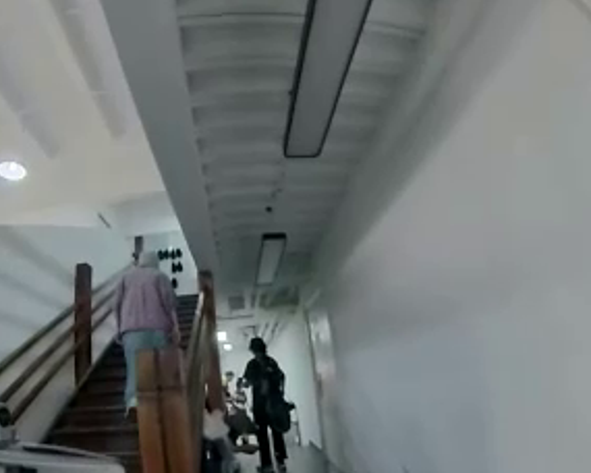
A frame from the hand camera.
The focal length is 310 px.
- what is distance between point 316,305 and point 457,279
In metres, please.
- 2.496 m
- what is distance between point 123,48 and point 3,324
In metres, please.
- 1.997 m
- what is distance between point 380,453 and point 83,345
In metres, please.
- 2.945 m
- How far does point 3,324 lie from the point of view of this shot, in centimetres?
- 162.1 cm
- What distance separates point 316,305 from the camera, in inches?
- 146.9 in
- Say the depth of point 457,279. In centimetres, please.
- 137.5 cm
